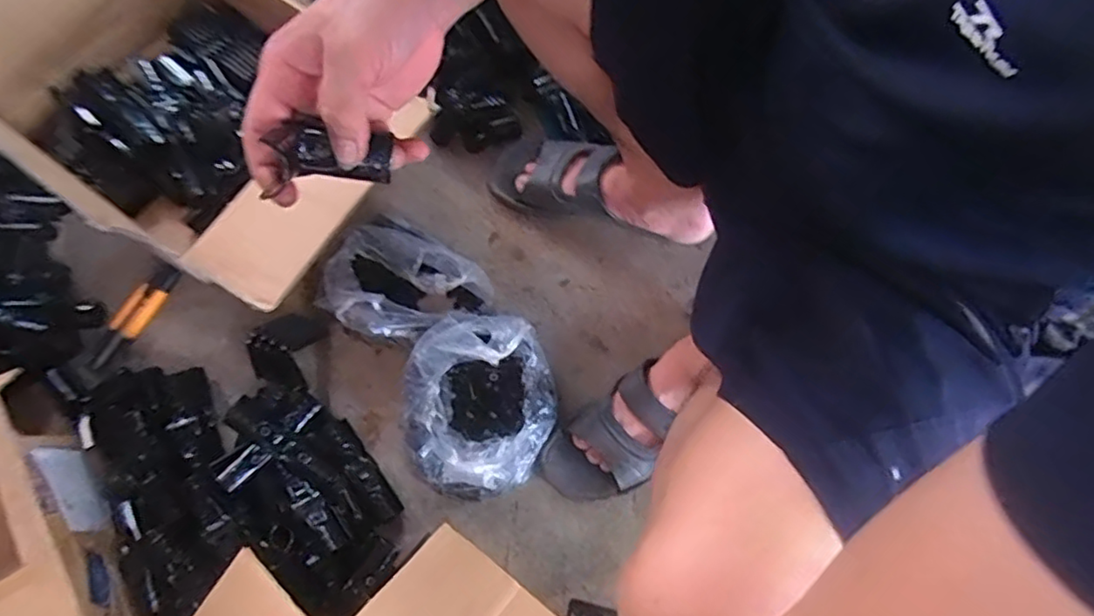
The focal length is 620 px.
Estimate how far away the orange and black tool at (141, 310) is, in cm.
76.4
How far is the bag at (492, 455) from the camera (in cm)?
68.1
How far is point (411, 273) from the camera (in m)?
0.71
